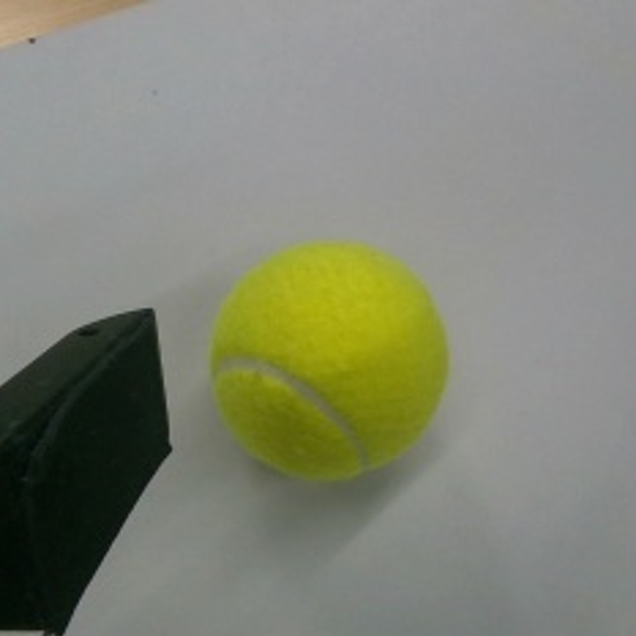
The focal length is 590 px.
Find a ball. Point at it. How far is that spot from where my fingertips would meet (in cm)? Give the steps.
Where the fingertips would meet: at (421, 338), depth ≈ 11.2 cm
Ball: at (328, 361), depth ≈ 13.8 cm
Forward = object depth - fingertip depth = 13.8 - 11.2 = 2.6 cm
Right of the fingertips ≈ -1.9 cm
Down from the fingertips ≈ 0.6 cm
Total distance = √(forward² + right² + down²) = √(2.6² + (-1.9)² + 0.6²) = 3.3 cm
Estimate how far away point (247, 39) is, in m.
0.278
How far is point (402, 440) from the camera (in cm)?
15.4
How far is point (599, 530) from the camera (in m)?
0.198
